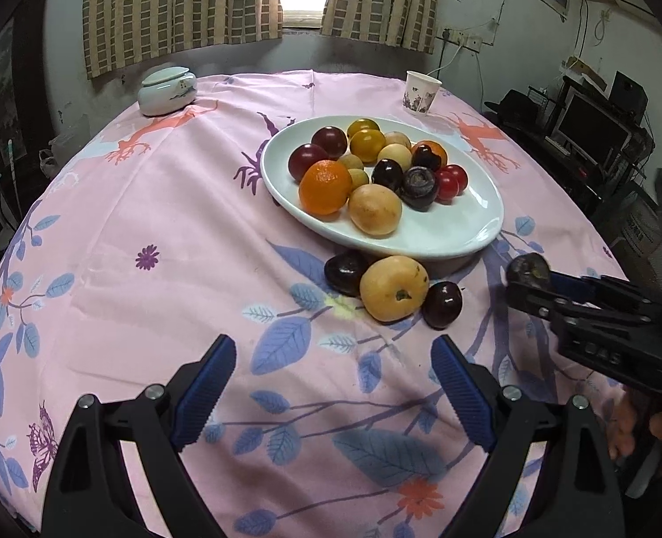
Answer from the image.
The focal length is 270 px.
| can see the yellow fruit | Yes |
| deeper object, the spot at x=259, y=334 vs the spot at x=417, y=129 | spot at x=417, y=129 |
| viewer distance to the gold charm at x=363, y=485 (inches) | Not visible |
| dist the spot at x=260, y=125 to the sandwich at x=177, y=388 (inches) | Not found |
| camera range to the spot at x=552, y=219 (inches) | 10.9 |
